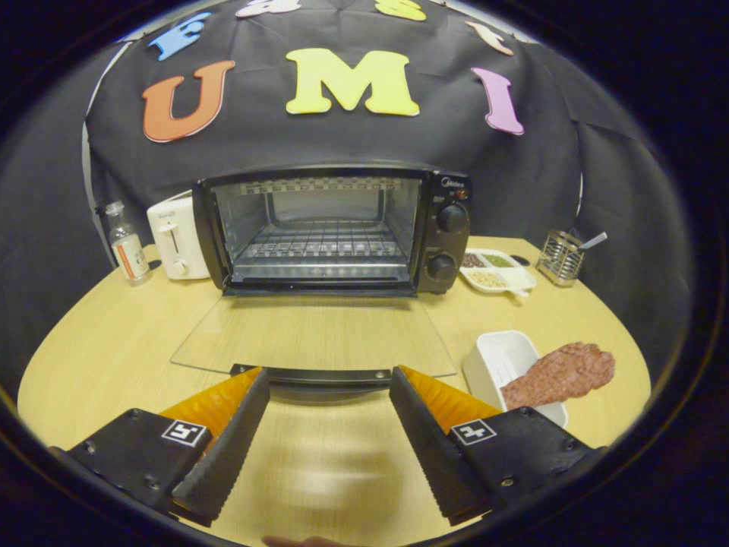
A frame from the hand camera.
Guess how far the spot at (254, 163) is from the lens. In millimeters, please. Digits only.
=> 525
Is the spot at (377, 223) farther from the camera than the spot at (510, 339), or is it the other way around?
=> spot at (377, 223)
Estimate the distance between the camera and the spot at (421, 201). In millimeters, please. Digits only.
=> 271
